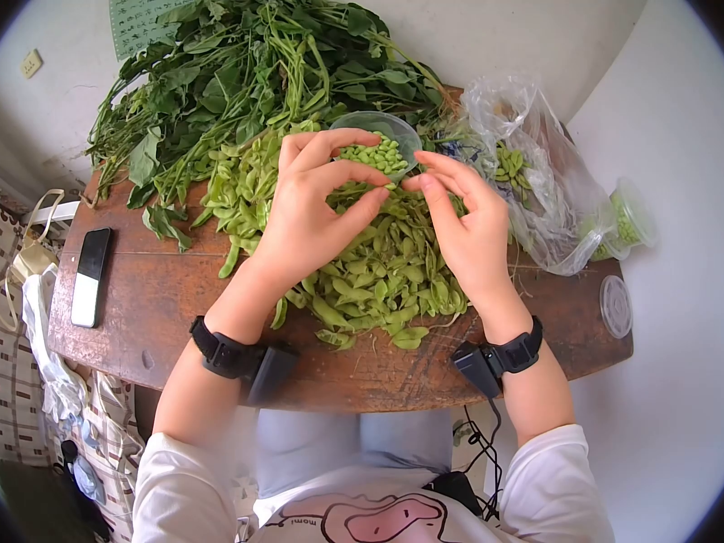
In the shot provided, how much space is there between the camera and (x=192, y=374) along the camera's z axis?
0.202 metres

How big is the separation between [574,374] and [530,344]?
19.3 centimetres

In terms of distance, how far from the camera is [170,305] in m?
0.287

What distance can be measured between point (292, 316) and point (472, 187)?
0.737ft

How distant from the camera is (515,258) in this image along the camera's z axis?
1.160 feet

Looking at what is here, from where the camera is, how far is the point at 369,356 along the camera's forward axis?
29.6cm

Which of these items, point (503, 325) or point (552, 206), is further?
point (552, 206)

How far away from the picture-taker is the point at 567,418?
22.4cm

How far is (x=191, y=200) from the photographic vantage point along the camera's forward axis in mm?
338

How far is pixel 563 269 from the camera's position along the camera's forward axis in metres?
0.320

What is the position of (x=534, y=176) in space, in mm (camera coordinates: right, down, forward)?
(292, -159, 385)

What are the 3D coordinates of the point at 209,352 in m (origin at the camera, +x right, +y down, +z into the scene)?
(-0.130, 0.070, 0.206)

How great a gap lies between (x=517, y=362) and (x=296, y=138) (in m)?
0.293

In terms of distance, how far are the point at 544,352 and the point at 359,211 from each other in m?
0.237

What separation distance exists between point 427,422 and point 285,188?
0.453 m

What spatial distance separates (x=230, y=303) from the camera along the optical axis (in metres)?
0.218

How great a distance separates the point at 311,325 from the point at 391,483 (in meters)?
0.265

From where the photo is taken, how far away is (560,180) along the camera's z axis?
15.48 inches

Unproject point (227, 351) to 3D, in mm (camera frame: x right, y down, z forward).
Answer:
(-114, 68, 210)
